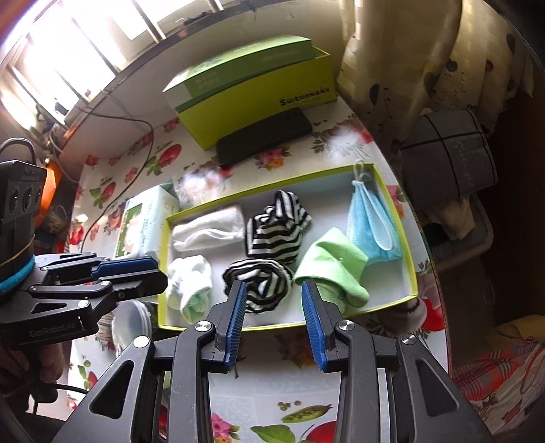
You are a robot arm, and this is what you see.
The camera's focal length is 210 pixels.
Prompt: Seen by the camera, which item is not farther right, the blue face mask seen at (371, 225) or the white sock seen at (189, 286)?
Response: The white sock.

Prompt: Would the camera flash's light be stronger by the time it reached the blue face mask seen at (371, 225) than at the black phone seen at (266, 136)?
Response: Yes.

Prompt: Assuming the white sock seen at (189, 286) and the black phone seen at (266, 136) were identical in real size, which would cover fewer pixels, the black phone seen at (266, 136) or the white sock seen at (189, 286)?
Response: The black phone.

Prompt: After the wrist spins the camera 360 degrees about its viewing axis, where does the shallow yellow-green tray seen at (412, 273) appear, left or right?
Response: Right.

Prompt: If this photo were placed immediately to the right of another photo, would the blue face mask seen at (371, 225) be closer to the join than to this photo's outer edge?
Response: No.

